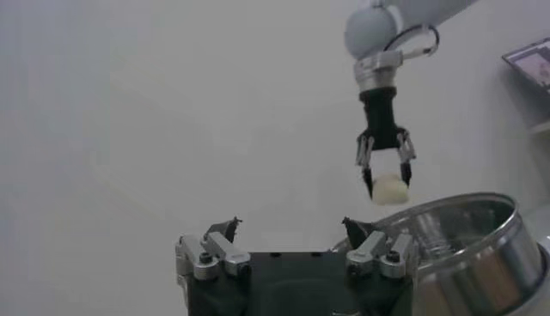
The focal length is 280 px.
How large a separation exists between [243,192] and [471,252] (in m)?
0.530

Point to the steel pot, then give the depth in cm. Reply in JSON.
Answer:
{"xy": [468, 250], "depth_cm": 28.5}

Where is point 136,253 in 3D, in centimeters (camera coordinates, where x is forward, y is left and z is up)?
(68.1, 34.0, -22.9)

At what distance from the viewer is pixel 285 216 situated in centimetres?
73.7

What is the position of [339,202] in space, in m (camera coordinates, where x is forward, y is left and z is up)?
(0.762, -0.168, -0.116)

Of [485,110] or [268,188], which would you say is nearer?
[268,188]

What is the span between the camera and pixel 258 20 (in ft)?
2.557

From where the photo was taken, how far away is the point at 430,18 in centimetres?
42.3

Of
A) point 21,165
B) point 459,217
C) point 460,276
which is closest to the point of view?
point 460,276

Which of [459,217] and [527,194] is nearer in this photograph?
[459,217]

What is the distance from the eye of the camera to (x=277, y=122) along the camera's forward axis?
0.769 metres

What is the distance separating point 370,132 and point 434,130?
0.506 metres

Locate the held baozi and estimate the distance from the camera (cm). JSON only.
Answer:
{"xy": [388, 190], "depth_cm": 47.6}

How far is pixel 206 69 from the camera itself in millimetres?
748

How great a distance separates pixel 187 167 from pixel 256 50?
0.368 meters

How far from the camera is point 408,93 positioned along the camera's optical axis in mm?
871

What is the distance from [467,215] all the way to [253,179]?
46.9cm

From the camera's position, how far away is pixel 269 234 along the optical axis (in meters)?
0.724

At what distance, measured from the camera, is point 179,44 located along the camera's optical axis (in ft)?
2.419
